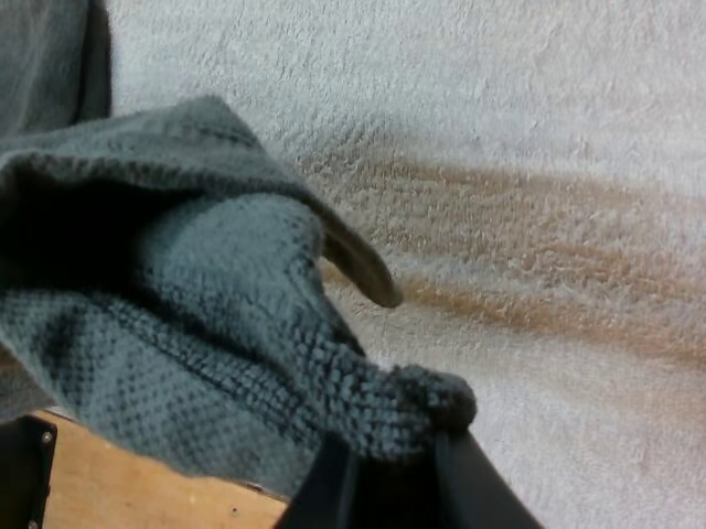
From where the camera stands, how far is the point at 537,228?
0.354 metres

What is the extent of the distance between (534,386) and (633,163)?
0.123 meters

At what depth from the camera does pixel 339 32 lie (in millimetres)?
414

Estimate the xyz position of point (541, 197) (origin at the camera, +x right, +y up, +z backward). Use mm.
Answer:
(94, 41, -353)

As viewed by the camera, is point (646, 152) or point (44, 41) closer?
point (646, 152)

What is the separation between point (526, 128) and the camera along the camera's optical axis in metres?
0.358

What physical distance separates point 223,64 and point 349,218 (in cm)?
14.6

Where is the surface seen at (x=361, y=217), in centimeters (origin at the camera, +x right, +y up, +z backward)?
(0.0, 3.5, -40.2)

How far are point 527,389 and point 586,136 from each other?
13.4cm

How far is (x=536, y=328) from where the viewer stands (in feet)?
1.157

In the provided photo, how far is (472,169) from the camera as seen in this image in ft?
1.218

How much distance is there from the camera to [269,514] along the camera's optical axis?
0.411 meters

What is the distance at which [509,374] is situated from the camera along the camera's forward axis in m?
0.359

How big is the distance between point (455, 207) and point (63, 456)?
341 millimetres

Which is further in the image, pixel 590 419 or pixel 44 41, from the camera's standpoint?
pixel 44 41

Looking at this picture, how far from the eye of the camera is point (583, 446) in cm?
34.1

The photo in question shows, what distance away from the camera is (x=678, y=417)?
321mm

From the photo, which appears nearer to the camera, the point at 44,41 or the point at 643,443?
the point at 643,443

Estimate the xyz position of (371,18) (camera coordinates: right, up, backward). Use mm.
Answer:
(6, 154, -404)
